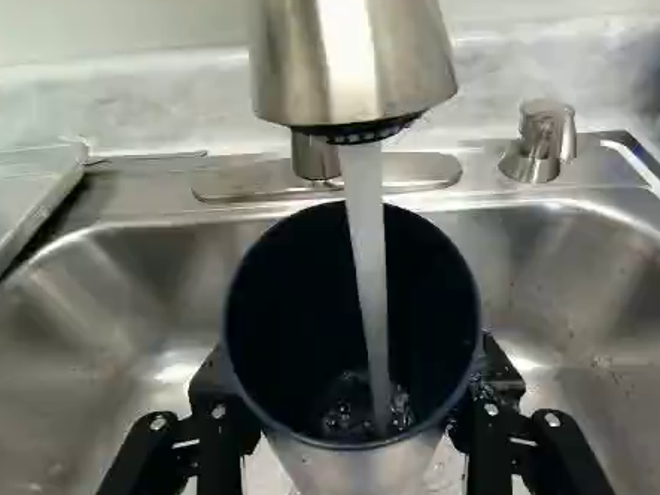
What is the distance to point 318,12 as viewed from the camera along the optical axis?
73 millimetres

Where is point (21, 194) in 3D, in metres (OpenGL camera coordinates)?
(-0.303, 0.052, -0.361)

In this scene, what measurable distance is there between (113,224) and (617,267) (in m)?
0.42

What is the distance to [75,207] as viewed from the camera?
0.34m

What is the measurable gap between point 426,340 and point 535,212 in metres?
0.20

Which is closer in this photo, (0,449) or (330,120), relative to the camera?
(330,120)

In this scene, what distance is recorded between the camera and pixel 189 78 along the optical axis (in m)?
0.35

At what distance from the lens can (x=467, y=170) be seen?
1.011 ft

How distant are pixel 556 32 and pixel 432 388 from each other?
33.8 cm

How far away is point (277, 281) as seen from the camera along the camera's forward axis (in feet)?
0.45

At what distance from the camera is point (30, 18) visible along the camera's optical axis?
34.1cm

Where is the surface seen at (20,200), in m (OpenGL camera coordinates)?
(-0.299, 0.045, -0.354)

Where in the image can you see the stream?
(370,272)

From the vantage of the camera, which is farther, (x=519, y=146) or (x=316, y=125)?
(x=519, y=146)

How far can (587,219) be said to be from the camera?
0.26 metres

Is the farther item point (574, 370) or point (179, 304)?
point (179, 304)

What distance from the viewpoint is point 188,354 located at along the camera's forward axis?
405 millimetres

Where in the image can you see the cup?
(279, 331)

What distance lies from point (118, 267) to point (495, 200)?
34.4cm
